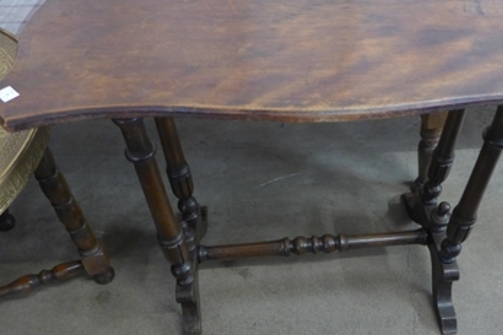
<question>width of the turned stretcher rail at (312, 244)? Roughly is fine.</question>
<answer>4 cm</answer>
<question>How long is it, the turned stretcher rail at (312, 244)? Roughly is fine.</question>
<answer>51 cm</answer>
